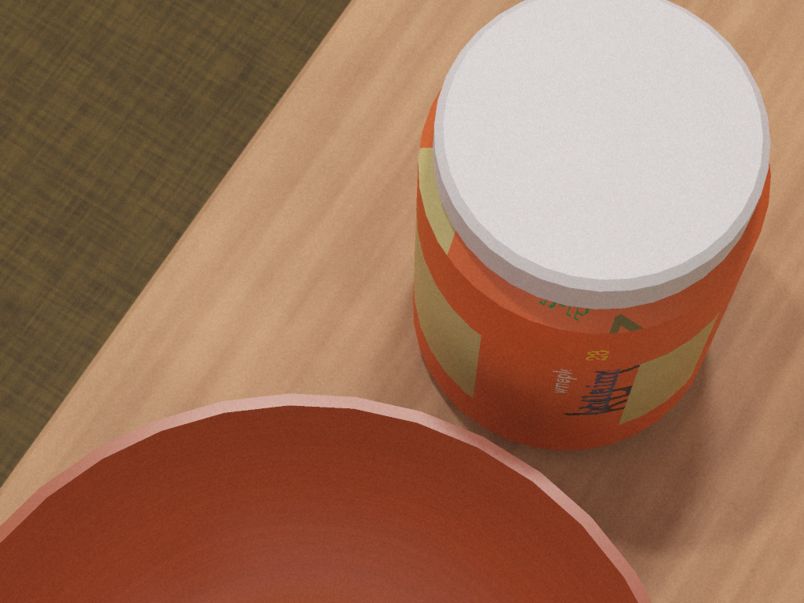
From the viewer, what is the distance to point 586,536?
0.491m

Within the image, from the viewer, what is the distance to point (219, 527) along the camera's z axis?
52.2 cm

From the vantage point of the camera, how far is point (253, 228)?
576 mm

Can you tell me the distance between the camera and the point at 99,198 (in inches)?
48.53

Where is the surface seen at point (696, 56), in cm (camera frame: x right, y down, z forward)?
(6.6, -5.5, 46.4)

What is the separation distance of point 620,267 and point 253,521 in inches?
5.15

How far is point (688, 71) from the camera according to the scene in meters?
0.462

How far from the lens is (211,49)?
4.160 feet

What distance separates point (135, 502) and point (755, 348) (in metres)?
0.175

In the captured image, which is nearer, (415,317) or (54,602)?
(54,602)

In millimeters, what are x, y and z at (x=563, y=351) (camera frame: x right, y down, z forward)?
(37, 11, 475)

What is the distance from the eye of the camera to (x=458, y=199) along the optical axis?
0.452 meters

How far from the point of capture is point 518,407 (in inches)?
20.54

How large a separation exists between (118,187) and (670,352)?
0.786m

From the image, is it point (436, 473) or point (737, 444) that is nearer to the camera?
point (436, 473)

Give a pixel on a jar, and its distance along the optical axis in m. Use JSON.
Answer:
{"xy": [584, 216], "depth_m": 0.450}

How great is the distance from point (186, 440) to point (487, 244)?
0.100 m

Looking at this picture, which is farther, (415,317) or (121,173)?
(121,173)
